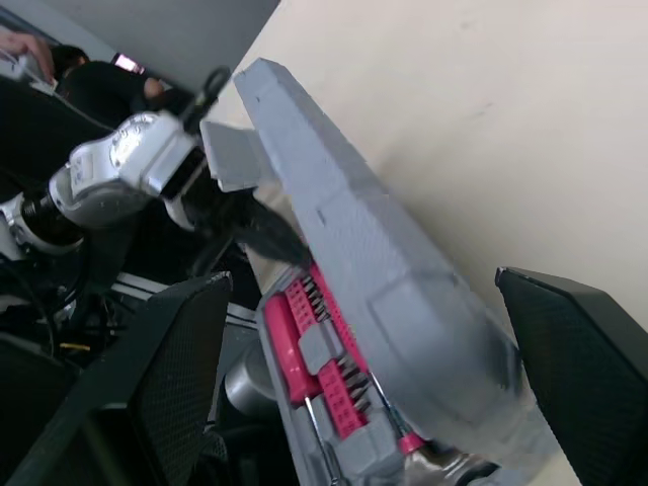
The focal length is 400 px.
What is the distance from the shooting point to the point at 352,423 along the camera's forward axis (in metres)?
0.212

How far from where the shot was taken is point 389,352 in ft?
0.294

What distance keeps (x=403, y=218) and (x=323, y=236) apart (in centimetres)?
2.6

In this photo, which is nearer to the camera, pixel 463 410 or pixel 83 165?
pixel 463 410

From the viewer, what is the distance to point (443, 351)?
3.34 inches

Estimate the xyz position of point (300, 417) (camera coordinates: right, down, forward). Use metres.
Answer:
(-0.018, 0.106, 0.241)

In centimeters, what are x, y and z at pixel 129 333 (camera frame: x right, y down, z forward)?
(-3.4, 1.5, 6.7)

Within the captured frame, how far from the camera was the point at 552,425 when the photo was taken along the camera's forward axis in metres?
0.077

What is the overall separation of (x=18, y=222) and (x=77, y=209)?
0.067 meters

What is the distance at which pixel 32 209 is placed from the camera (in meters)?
0.341

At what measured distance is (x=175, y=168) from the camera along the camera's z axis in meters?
0.261

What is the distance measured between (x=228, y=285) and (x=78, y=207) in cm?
28.8

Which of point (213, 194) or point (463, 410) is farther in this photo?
point (213, 194)

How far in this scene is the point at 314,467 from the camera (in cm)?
21.7

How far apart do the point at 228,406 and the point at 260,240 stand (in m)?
0.172

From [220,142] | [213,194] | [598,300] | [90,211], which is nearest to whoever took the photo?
[598,300]

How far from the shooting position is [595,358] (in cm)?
6.4

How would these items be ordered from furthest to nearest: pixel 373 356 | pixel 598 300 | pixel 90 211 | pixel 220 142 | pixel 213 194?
pixel 90 211 → pixel 213 194 → pixel 220 142 → pixel 373 356 → pixel 598 300

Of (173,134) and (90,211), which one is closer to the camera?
(173,134)

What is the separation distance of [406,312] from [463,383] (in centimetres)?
1.9

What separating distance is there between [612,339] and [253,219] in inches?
9.58

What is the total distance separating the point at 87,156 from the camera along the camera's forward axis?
29.1cm

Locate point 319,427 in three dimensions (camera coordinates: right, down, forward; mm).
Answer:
(-6, 108, 231)
